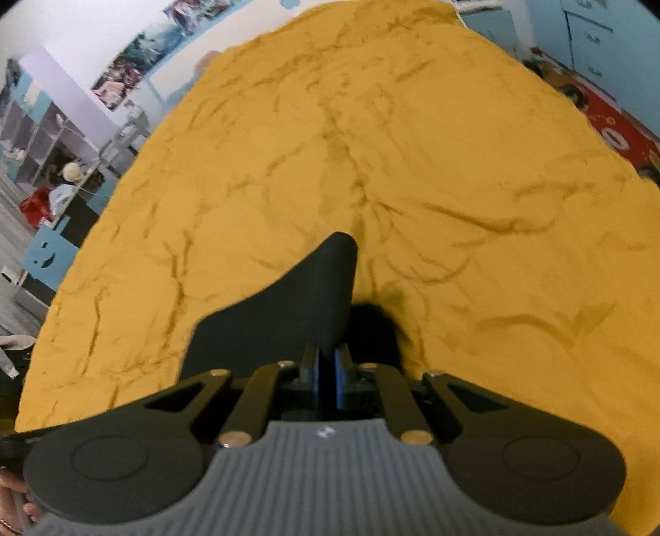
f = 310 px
Q1. Range to pixel column 366, row 149?
A1. 42.4 cm

Q2. Find the distance between pixel column 450, row 245 and pixel column 199, row 195.
A2. 56.8 cm

Q3. How far apart are pixel column 366, row 149 and pixel column 555, row 175 in real space, point to point?
A3. 26.8 cm

Q4. Is pixel column 175, row 68 nearer the camera than pixel column 434, row 137 is? (yes/no)
A4. No

Q5. From the camera's viewpoint, is pixel column 555, row 175 closer in than pixel column 531, row 96? (yes/no)
A5. Yes

Q6. So how far away from us is pixel column 450, row 245 in this picture?
A6. 26.7 cm

Q7. Distance, pixel column 175, row 68 to pixel column 531, row 96?
A7. 191.9 cm

